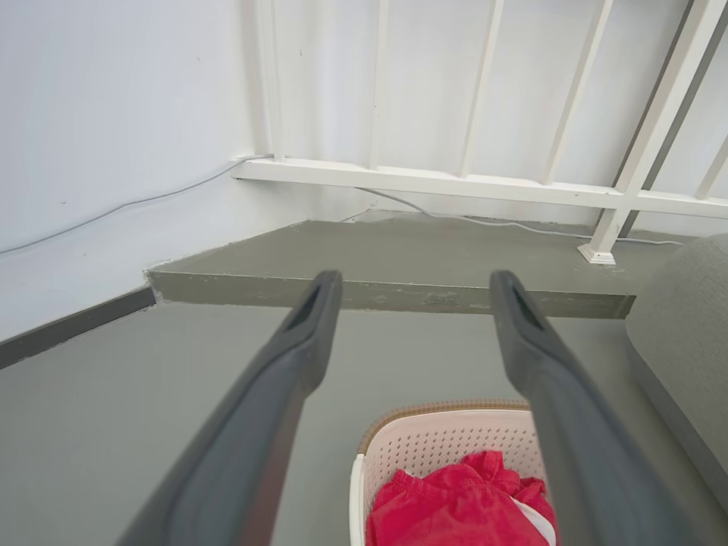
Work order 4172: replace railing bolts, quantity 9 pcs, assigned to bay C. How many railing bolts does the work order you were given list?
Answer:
The work order lists 9 pcs of railing bolts.
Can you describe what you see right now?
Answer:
I see my two gripper fingers above a light-coloured basket holding red fabric on a grey floor, with a white railing and white walls behind it and a grey rounded object on the right.
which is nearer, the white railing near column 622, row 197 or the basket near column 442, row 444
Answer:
the basket
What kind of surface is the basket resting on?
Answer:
A smooth grey floor.
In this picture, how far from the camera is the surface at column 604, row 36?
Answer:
approx. 750 mm
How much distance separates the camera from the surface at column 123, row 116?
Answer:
approx. 576 mm
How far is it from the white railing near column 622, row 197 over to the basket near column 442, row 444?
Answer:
approx. 673 mm
